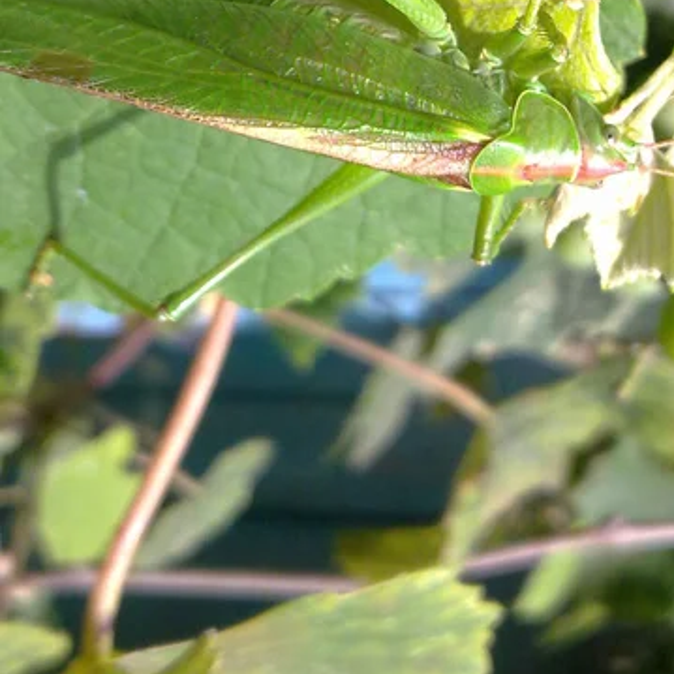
The span of the brown stem seen at (154,483) from edge to edge is 0.1 in.
